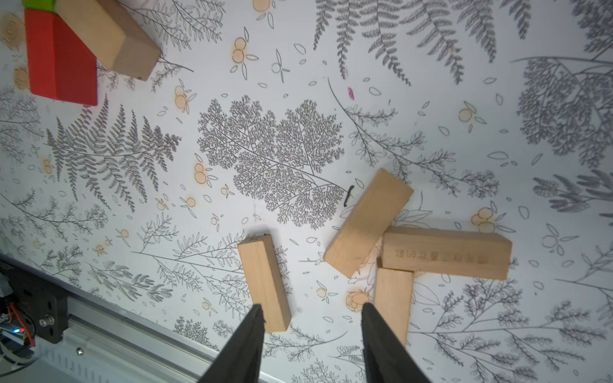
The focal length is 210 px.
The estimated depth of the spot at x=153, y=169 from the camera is 19.6 cm.
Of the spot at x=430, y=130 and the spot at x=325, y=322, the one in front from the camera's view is the spot at x=430, y=130.
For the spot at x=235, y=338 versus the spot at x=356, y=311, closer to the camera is the spot at x=235, y=338.
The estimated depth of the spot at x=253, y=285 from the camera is 17.7 cm.
